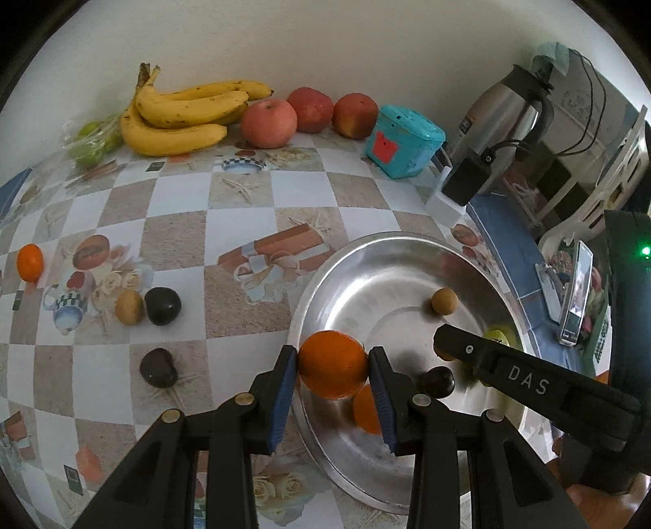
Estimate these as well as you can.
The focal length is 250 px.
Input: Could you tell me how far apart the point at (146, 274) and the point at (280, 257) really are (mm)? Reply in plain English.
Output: The vector from the point at (146, 274) to the point at (280, 257) has a length of 122 mm.
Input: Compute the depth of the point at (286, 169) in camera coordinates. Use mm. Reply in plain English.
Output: The point at (286, 169) sits 269 mm from the camera.
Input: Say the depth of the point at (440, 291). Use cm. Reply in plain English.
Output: The camera sees the point at (440, 291) at a depth of 21.9 cm.
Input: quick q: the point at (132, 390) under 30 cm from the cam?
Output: Yes.
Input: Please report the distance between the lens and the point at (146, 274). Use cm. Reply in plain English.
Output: The camera sees the point at (146, 274) at a depth of 17.2 cm.
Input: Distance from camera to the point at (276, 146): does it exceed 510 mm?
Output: No.
